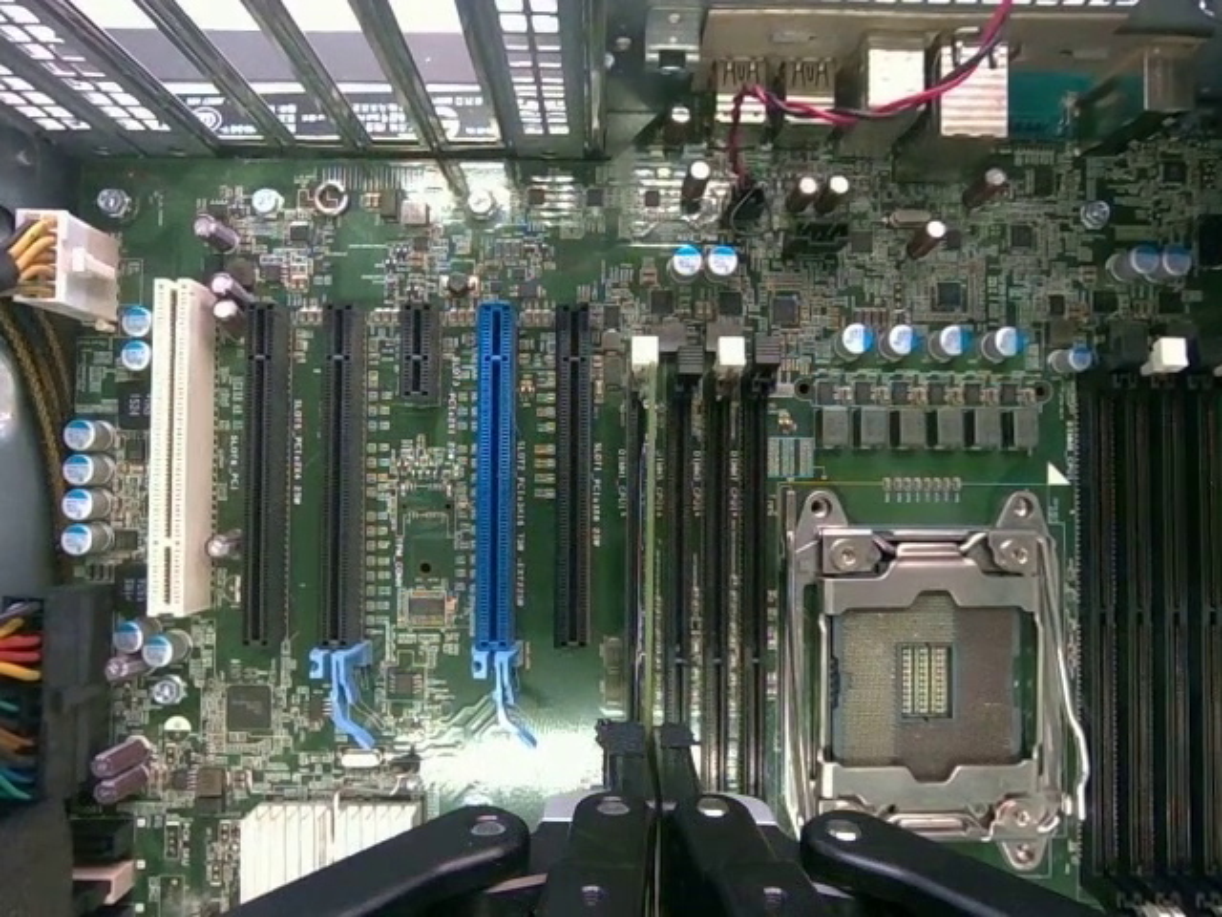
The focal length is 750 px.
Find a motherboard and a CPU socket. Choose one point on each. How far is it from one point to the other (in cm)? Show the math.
Motherboard: at (537, 459), depth ≈ 20.7 cm
CPU socket: at (944, 721), depth ≈ 20.5 cm
Offset across the image ≈ 13.3 cm
Depth offset = 20.7 - 20.5 = 0.2 cm
Total distance = sqrt(offset across the image^2 + depth offset^2) = sqrt(13.3^2 + 0.2^2) = 13.3 cm
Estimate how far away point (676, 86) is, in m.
0.198
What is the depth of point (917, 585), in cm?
20.1
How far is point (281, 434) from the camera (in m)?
0.204
